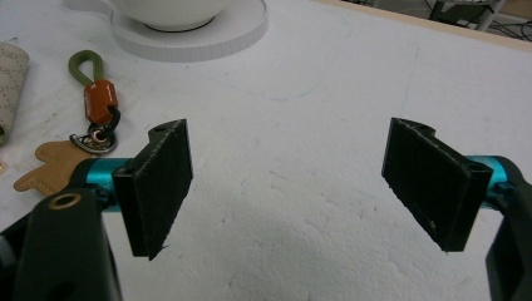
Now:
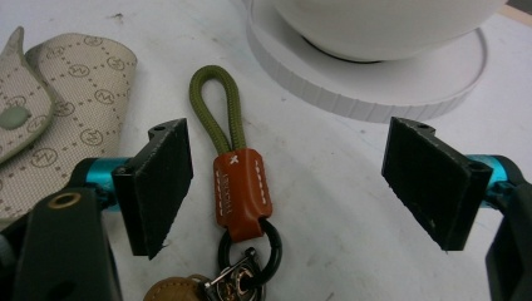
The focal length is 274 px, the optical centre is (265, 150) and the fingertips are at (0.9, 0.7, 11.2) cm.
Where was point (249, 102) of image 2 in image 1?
[112, 67]
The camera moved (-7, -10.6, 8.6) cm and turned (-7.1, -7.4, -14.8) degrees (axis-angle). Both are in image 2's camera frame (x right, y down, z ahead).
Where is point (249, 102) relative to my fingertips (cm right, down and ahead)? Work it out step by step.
Same point in image 1: (112, 67)
Lens distortion: small
Corrected for the turn = (112, 67) rotated by (7.1, 7.4, 14.8) degrees = (178, 2)
Parallax in y = 2 - 102 = -100 px
Pixels from centre = 2 - 150 = -148 px
Depth = (focal length * move down - pixels from centre * move ahead) / parallax = (274 * (-10.6) - (-148) * 8.6) / (-100) = (-2904.4 - (-1272.8)) / (-100) = -1631.6 / (-100) = 16.3 cm
Right of the camera = (x - centre x) * depth / focal length = (249 - 265) * 16.3 / 274 = -1.0 cm
Down from the camera = (y - centre y) * depth / focal length = (102 - 150) * 16.3 / 274 = -2.9 cm
Offset = (right, down, depth) - fingertips = (-1.0, -2.9, 16.3) - (0.9, 0.7, 11.2) = (-1.9, -3.6, 5.1) cm
Between the fingers? no
